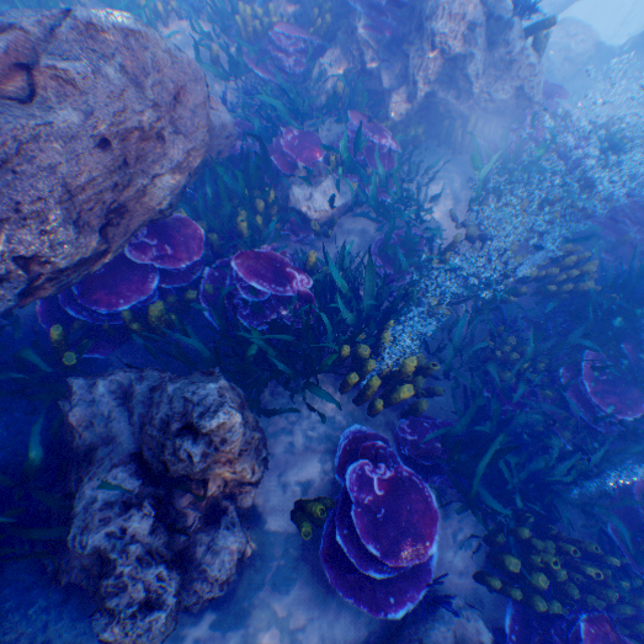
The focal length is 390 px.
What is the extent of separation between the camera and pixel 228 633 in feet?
11.8

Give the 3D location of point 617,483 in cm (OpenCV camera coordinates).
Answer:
(432, 237, 547)

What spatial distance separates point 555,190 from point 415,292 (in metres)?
3.23

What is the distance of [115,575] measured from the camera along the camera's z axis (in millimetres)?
2798

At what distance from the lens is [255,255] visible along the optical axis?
5007 millimetres

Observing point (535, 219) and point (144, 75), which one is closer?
point (144, 75)

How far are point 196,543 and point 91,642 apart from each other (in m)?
1.11

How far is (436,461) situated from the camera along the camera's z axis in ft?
16.2

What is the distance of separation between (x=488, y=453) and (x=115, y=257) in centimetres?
504

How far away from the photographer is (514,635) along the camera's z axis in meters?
4.24

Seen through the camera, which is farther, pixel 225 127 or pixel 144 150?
pixel 225 127

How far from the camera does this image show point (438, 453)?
490 centimetres

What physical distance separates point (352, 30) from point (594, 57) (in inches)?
532

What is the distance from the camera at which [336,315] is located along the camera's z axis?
5509 mm

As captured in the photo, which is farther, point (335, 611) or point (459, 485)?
point (459, 485)

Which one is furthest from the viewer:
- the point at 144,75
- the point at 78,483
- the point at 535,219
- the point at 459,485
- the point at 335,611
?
the point at 535,219

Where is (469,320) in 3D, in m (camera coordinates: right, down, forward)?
(2.25, 0.00, 5.91)

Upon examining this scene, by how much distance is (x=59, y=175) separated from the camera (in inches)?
148

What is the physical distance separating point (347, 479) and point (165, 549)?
1776mm

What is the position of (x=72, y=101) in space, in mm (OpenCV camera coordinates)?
(-2259, -1984, 3784)

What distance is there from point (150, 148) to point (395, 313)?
11.6ft

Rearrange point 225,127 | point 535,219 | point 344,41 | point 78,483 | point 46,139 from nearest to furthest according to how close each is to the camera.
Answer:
point 78,483, point 46,139, point 225,127, point 535,219, point 344,41

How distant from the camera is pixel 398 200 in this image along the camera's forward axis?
6.63 meters
